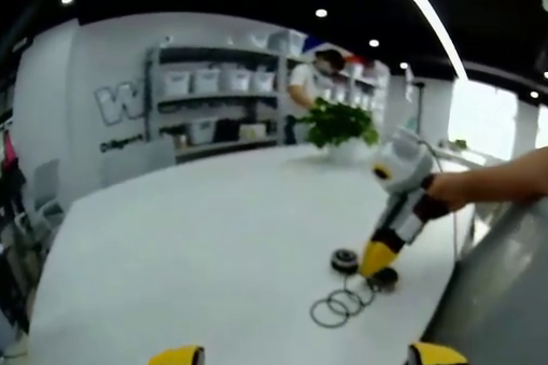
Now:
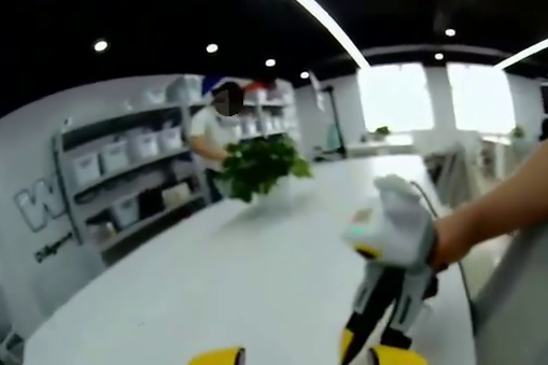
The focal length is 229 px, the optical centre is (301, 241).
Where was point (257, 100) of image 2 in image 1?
[353, 73]
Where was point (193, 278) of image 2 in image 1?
[258, 181]
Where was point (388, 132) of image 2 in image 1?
[465, 147]
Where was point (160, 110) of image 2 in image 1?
[260, 54]
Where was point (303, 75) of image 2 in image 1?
[402, 66]
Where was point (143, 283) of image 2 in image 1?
[212, 177]
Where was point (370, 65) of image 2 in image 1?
[468, 78]
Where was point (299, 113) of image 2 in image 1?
[389, 99]
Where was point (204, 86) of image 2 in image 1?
[305, 45]
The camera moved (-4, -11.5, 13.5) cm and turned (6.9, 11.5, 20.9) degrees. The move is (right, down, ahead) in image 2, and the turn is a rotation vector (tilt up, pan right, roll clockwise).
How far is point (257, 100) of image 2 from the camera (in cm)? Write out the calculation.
Match in image 1: (353, 73)
Lens distortion: too large to triangulate
Estimated depth: about 298.3 cm
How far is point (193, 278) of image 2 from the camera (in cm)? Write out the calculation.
Match in image 1: (258, 181)
Lens distortion: too large to triangulate
Estimated depth: about 52.9 cm
